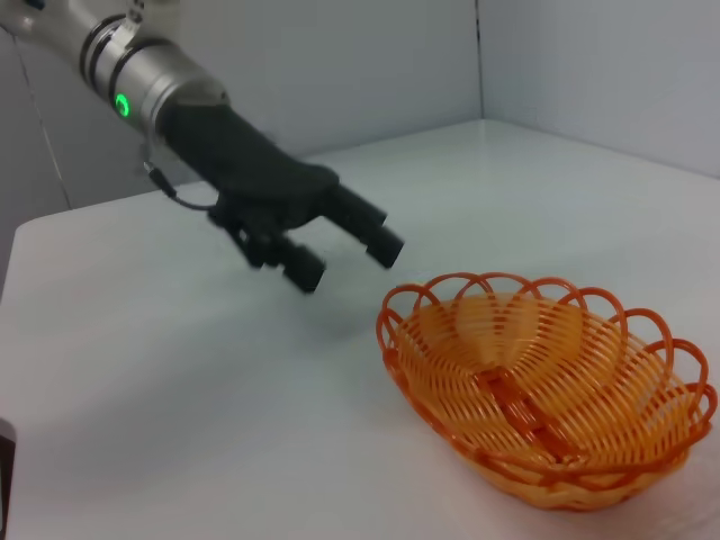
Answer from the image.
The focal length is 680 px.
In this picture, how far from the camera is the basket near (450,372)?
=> 356 mm
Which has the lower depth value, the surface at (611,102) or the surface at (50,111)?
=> the surface at (611,102)
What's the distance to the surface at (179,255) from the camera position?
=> 604 mm
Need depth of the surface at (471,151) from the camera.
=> 797 mm
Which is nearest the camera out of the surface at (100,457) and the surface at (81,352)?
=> the surface at (100,457)
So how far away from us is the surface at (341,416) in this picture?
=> 354 mm
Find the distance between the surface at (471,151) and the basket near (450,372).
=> 488 mm
